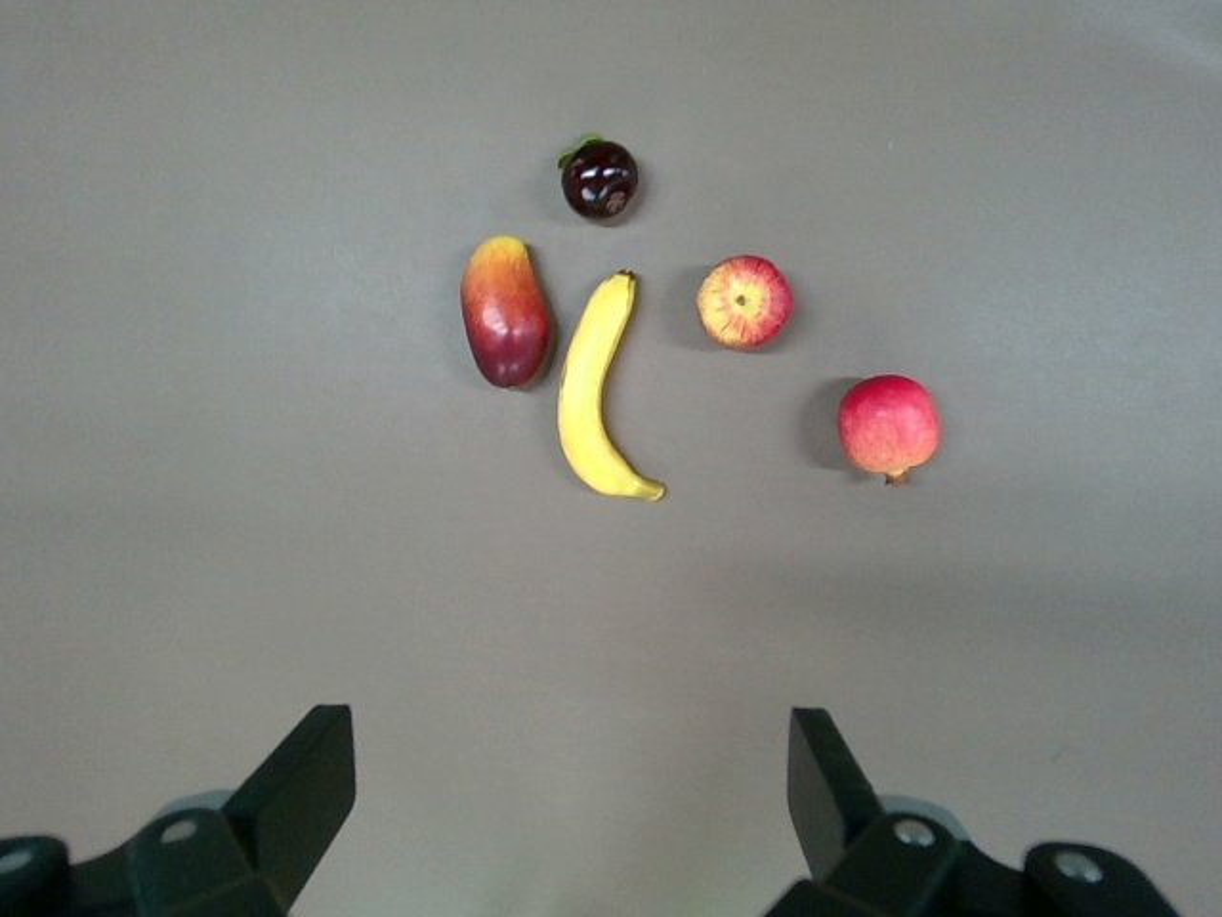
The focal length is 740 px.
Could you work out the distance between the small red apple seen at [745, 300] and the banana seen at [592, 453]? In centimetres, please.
Approximately 17.2 cm.

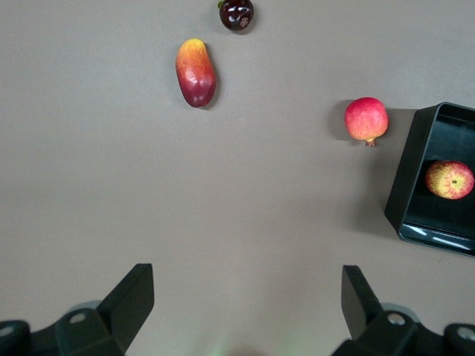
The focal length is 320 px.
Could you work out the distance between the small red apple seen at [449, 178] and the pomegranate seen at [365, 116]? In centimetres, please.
Approximately 18.9 cm.

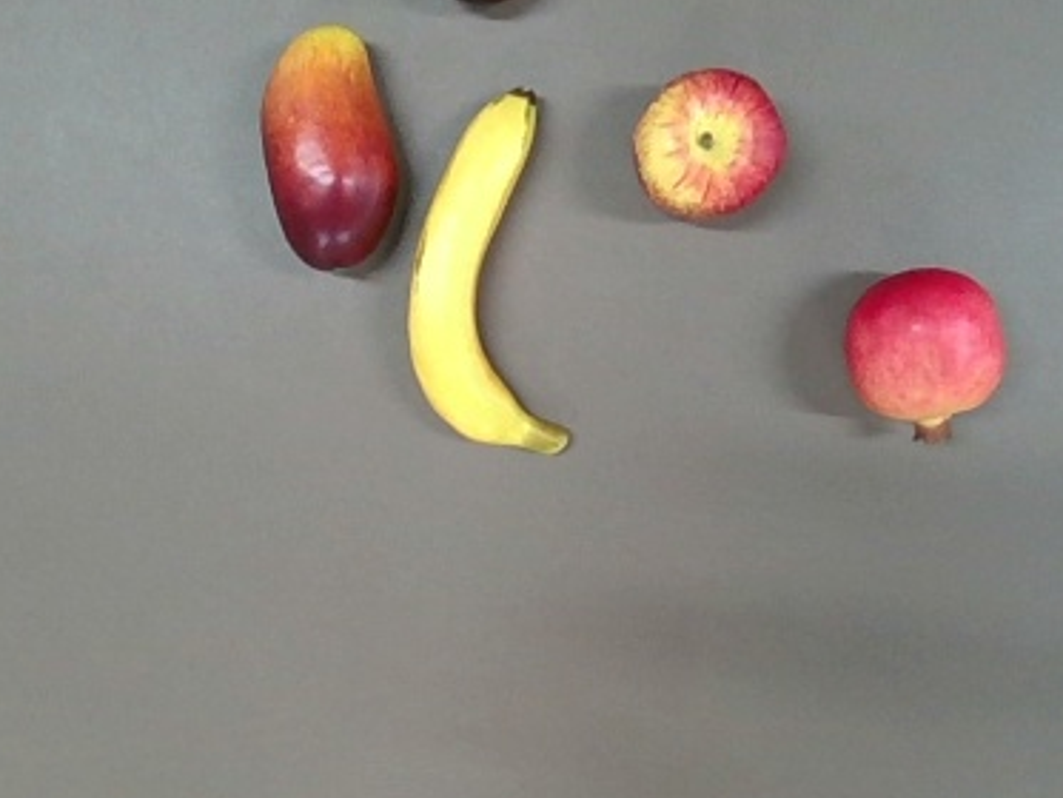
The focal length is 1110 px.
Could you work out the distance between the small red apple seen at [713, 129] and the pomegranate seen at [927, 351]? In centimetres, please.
Approximately 14.8 cm.

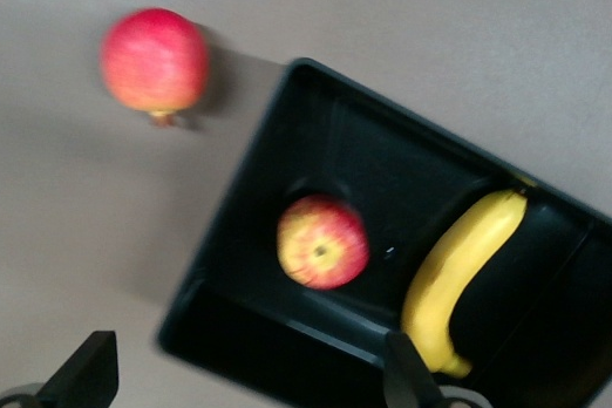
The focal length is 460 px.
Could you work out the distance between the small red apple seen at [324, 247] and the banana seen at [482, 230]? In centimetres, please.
Approximately 13.4 cm.

